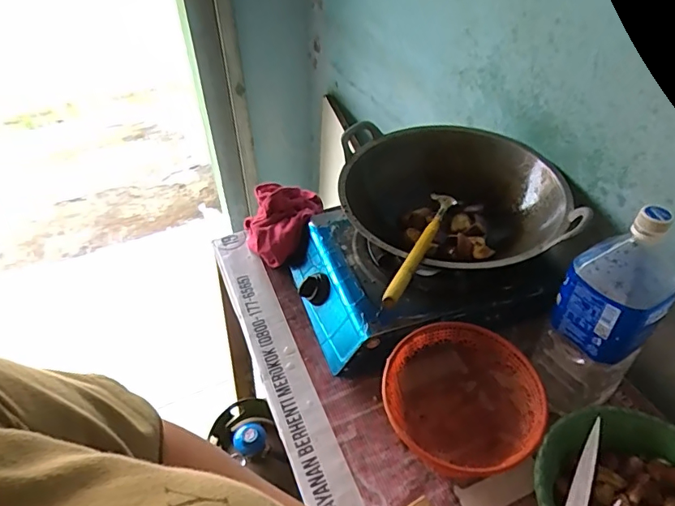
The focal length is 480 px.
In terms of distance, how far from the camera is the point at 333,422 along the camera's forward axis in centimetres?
66.7

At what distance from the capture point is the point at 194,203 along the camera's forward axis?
217.8cm

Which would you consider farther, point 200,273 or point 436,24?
point 200,273

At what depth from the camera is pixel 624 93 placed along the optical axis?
0.597 meters

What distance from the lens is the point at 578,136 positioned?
667 mm

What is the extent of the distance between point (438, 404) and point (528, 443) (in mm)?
147

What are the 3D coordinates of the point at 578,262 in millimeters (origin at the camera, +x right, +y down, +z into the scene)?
(268, 10, 538)

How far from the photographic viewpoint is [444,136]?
2.598 ft

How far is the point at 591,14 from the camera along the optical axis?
601mm

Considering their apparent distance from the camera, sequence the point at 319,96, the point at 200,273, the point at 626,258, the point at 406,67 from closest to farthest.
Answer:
1. the point at 626,258
2. the point at 406,67
3. the point at 319,96
4. the point at 200,273

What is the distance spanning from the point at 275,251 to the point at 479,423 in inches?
16.62

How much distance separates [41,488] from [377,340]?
0.531 meters

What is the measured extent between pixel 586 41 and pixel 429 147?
259mm

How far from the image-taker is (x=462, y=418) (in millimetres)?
660

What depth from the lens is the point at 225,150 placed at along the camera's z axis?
148.4cm

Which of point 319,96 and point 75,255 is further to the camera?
point 75,255

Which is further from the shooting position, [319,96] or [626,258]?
[319,96]

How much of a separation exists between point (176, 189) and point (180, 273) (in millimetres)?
400

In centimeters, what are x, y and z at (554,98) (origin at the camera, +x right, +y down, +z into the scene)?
(31.3, -22.3, 70.0)

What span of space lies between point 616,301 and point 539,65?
0.376m

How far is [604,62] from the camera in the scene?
0.596 m

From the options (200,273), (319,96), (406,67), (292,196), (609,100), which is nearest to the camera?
(609,100)

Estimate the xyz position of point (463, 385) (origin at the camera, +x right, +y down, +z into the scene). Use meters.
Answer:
(0.178, 0.188, 0.686)
